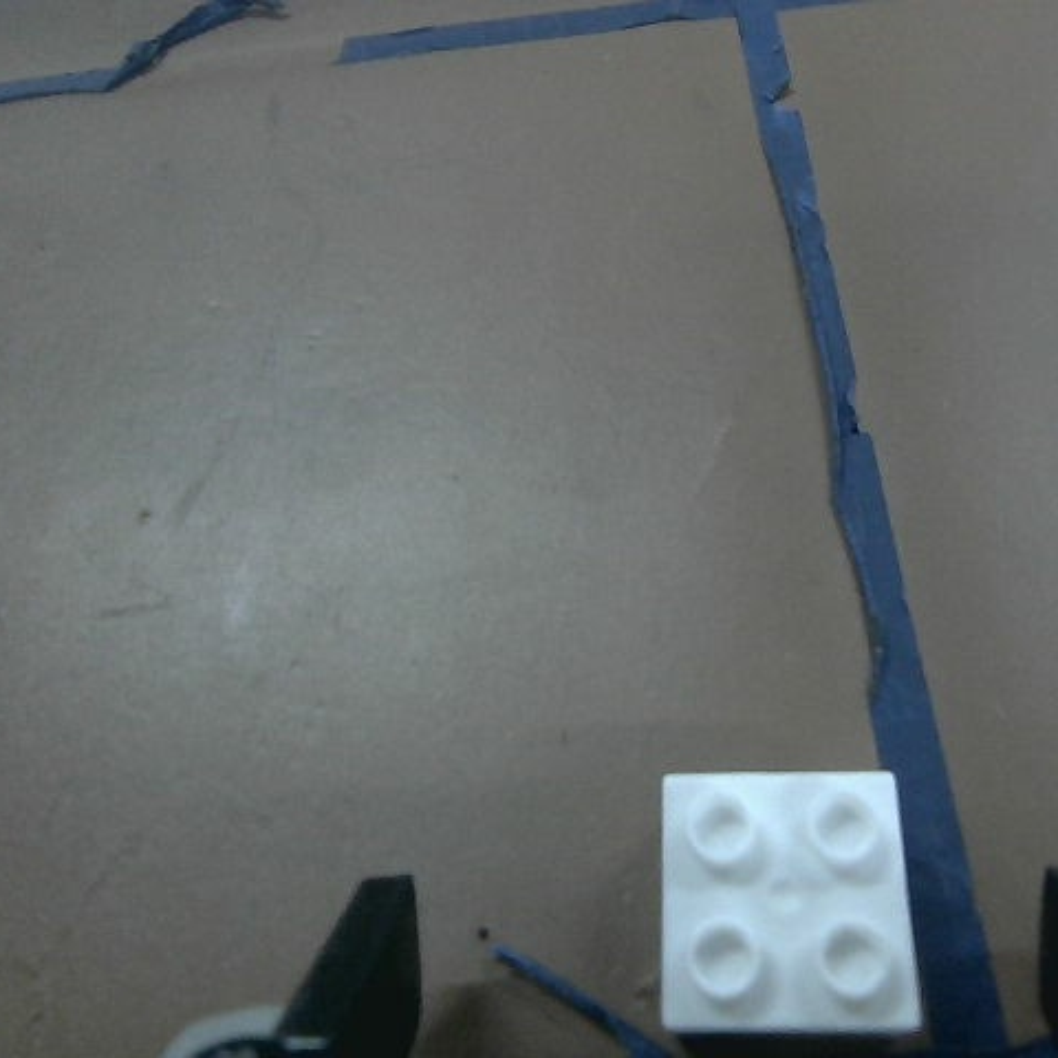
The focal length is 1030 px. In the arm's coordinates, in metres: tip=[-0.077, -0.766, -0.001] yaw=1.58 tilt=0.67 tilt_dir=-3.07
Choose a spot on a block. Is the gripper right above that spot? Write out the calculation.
Block: at (787, 931)
Where the gripper would land: (723, 898)
Gap right in the picture ~ 0.008 m
Gap up in the picture ~ -0.011 m
Picture right, in the arm's axes = (cos(yaw), sin(yaw)) = (cos(1.58), sin(1.58)) = (-0.009, 1.000)
Picture up, in the arm's axes = (-sin(yaw), cos(yaw)) = (-1.000, -0.009)
Move = gap right * picture right + gap up * picture up = 0.008 * (-0.009, 1.000) + (-0.011) * (-1.000, -0.009) = (0.011, 0.008) m
Goal = tip + move = (-0.077, -0.766) + (0.011, 0.008) = (-0.066, -0.758) m
Distance to move = sqrt(0.011**2 + 0.008**2) = 0.014 m
Lined up (within 0.02 m)? 0.014 < 0.02, so yes
